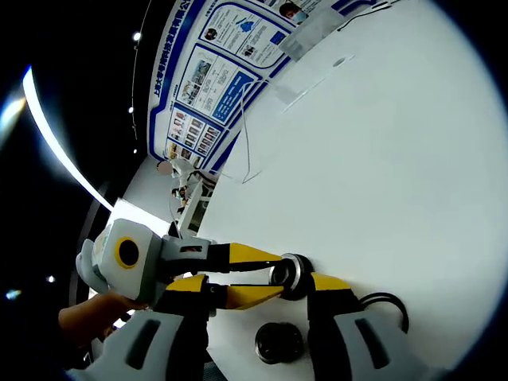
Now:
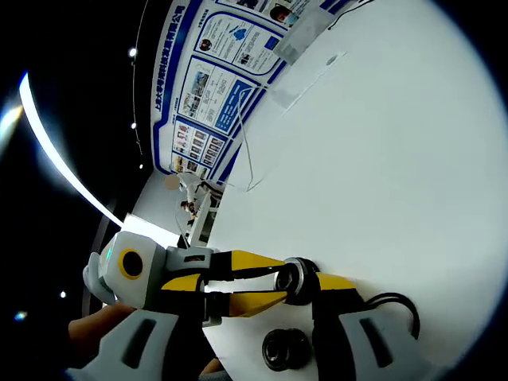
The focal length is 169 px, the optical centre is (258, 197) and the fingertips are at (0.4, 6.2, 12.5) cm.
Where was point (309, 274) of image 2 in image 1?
[305, 272]
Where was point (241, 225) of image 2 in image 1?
[235, 217]
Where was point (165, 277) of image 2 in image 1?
[160, 267]
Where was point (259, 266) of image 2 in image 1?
[257, 259]
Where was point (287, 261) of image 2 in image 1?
[284, 256]
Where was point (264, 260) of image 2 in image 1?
[262, 254]
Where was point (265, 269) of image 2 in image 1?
[263, 263]
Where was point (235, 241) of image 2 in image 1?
[227, 231]
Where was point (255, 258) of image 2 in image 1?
[253, 252]
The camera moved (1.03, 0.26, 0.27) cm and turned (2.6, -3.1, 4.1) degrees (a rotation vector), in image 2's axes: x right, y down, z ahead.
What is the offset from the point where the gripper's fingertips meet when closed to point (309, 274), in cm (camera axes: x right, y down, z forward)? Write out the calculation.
Match in image 1: (305, 272)
Lens distortion: large, but it has little effect on this depth
With the camera's turn undone = (305, 272) rotated by (-2.6, 3.1, -4.1) degrees = (322, 279)
Parallax in x = 322 - 309 = 13 px
Pixels from centre = 322 - 258 = 64 px
Depth = (focal length * move right - pixels from centre * move ahead) / parallax = (169 * 1.03 - 64 * 0.27) / 13 = (174.07 - 17.28) / 13 = 156.79 / 13 = 12.1 cm
Right of the camera ~ 4.1 cm
Down from the camera ~ 6.2 cm
Offset = (right, down, depth) - fingertips = (4.1, 6.2, 12.1) - (0.4, 6.2, 12.5) = (3.7, 0.0, -0.4) cm
Between the fingers? maybe
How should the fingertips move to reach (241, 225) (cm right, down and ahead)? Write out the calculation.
Match in image 1: (235, 217)
Lens distortion: small
With the camera's turn undone = (235, 217) rotated by (-2.6, 3.1, -4.1) degrees = (246, 226)
Parallax in x = 246 - 241 = 5 px, too small to triangulate
Depth by eye ~ 36.7 cm
Right of the camera ~ -3.6 cm
Down from the camera ~ 6.3 cm
Offset = (right, down, depth) - fingertips = (-3.6, 6.3, 36.7) - (0.4, 6.2, 12.5) = (-4.0, 0.1, 24.2) cm
Between the fingers? no
